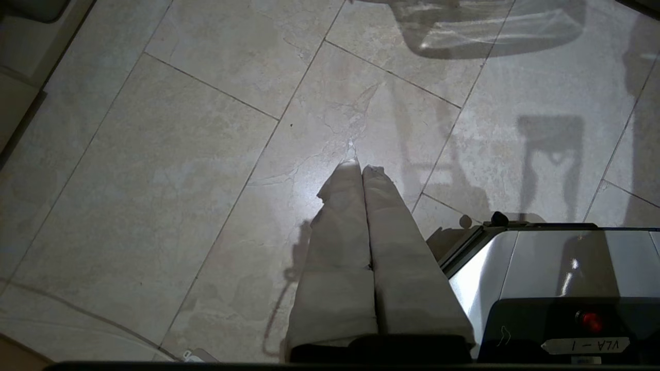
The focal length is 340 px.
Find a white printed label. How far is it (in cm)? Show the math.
Pixel: (585, 344)
Opposite edges: (541, 347), (628, 345)
Span in pixels = √((628 - 541)² + (347 - 345)²) = 87 px
Physical span ≈ 12.0 cm
Distance from the camera = focal length × physical span / span in pixels = 340 × 12.0 / 87 = 46.9 cm
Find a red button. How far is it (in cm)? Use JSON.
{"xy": [591, 319], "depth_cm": 44.6}
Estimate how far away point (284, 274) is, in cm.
69.8
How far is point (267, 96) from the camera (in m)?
0.726
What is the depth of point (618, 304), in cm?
44.8
